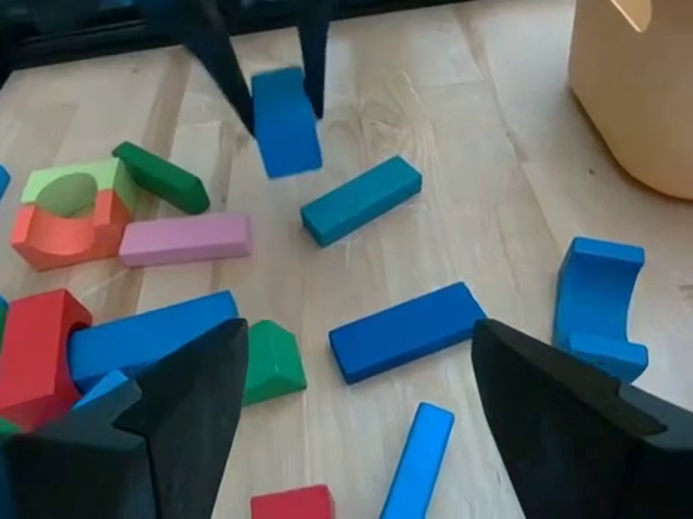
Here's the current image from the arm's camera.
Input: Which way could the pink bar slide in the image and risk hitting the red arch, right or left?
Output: Left
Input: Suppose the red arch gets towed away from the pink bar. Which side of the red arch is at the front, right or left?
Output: Left
